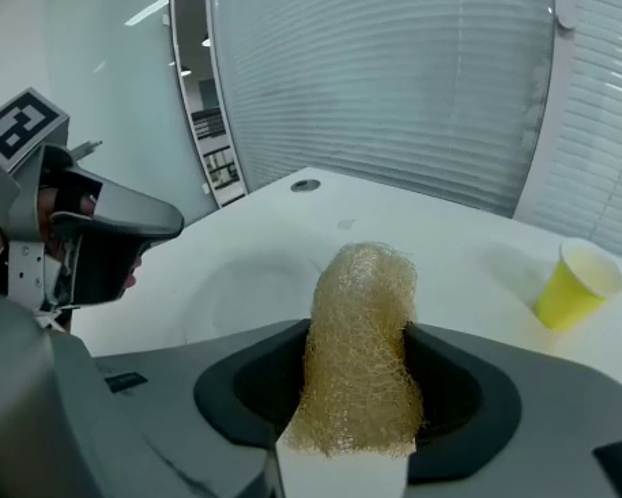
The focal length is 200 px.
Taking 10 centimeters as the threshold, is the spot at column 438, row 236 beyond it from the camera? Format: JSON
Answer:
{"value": true}
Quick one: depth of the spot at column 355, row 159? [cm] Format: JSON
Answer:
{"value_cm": 47.5}
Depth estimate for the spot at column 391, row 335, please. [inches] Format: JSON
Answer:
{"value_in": 3.3}
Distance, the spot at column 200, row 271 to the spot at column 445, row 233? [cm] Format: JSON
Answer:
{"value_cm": 34.2}
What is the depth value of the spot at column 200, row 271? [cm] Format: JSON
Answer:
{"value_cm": 28.5}
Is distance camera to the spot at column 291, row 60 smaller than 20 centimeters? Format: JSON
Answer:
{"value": false}
